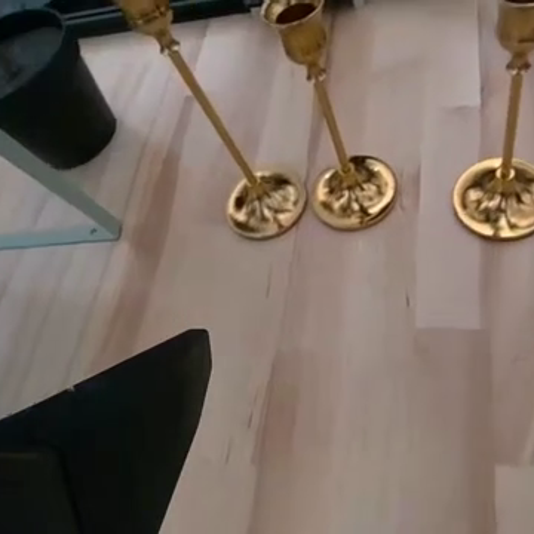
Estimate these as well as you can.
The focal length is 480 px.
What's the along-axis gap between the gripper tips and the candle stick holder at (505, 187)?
Something like 23 cm.

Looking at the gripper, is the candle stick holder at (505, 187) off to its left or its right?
Right, that's it.

